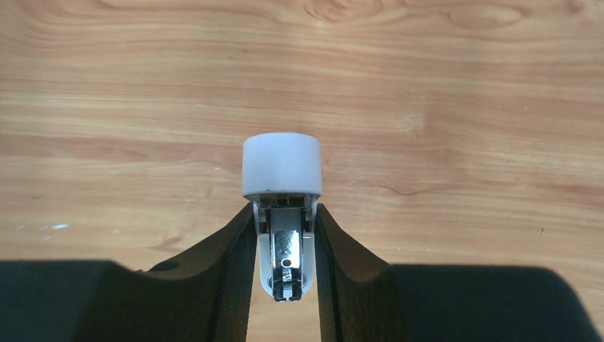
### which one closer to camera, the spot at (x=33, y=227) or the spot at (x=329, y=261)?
the spot at (x=329, y=261)

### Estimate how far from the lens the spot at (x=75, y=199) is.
roughly 203 mm

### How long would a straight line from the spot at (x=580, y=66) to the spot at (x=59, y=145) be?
roughly 333 mm

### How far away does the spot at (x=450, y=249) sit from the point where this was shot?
roughly 208 mm

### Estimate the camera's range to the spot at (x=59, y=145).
roughly 197 mm

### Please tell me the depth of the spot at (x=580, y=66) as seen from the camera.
roughly 188 mm

